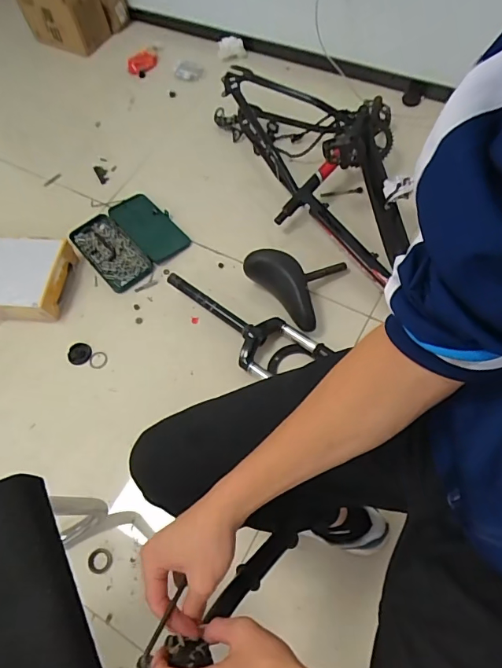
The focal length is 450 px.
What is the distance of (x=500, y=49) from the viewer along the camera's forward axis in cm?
26.0

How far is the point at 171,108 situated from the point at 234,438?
1.23 m

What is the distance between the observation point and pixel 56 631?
419 mm

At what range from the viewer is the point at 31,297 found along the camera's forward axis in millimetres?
1031

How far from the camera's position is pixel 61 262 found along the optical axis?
1.10 m

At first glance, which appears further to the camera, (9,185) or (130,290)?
(9,185)

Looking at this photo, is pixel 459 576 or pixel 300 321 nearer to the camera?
pixel 459 576

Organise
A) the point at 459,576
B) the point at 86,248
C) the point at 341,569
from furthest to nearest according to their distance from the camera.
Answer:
the point at 86,248
the point at 341,569
the point at 459,576

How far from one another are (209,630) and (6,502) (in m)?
0.25

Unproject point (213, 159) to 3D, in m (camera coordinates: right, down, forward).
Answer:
(-0.110, -0.514, 1.323)

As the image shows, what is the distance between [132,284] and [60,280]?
0.17 m

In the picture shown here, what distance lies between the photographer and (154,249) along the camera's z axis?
114.9 centimetres

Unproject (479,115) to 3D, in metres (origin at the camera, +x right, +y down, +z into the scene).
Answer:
(0.135, -0.129, 0.265)

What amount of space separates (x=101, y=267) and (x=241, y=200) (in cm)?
51.3

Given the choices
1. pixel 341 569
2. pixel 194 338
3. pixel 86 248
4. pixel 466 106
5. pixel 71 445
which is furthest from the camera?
pixel 86 248

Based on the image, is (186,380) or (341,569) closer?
(341,569)

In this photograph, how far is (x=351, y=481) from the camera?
0.45m

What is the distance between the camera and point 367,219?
1.15 m

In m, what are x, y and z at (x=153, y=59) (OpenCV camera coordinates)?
(-0.320, -0.898, 1.465)

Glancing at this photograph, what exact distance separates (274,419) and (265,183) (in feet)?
3.63

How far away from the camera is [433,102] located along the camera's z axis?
1.31m

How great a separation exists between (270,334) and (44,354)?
0.54 m

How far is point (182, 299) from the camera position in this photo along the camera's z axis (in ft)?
3.61
